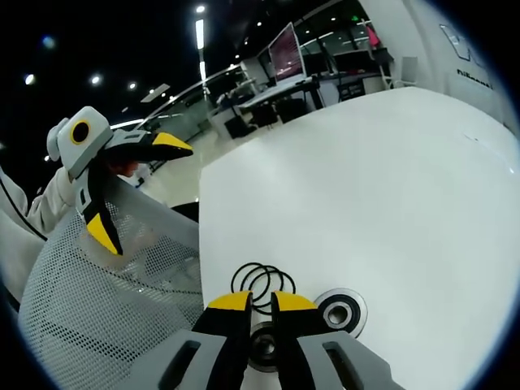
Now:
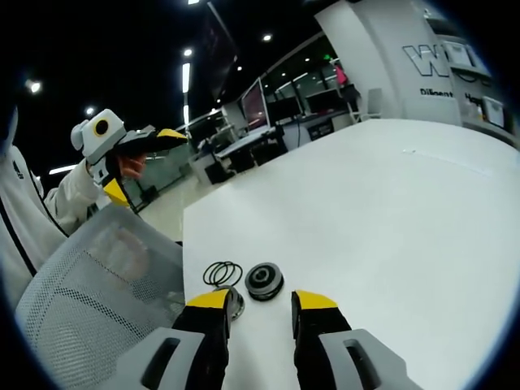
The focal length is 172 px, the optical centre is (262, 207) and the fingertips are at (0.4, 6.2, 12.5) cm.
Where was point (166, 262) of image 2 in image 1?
[177, 242]
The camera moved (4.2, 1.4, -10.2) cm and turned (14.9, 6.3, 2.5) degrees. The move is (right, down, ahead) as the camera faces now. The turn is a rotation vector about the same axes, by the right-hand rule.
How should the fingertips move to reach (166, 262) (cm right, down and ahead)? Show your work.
Match in image 1: (177, 242)
Lens distortion: too large to triangulate
Depth by eye ≈ 28.6 cm
Right of the camera ≈ -18.6 cm
Down from the camera ≈ 10.9 cm
Offset = (right, down, depth) - fingertips = (-18.6, 10.9, 28.6) - (0.4, 6.2, 12.5) = (-19.0, 4.7, 16.1) cm
Between the fingers? no
